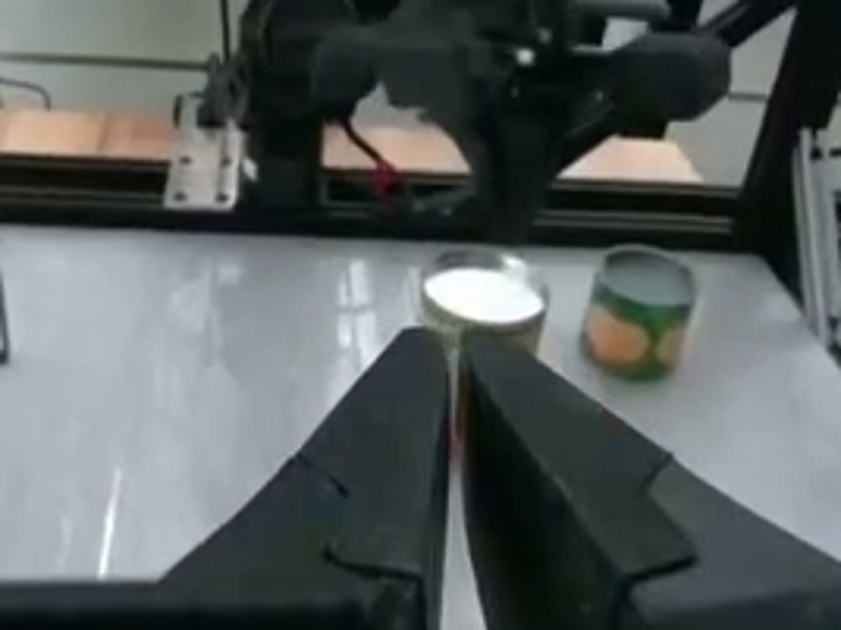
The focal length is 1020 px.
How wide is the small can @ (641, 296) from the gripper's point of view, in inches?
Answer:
Just about 2.3 inches.
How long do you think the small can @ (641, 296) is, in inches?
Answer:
3.2 inches end to end.
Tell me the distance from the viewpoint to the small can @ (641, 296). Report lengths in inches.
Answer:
Roughly 23.8 inches.
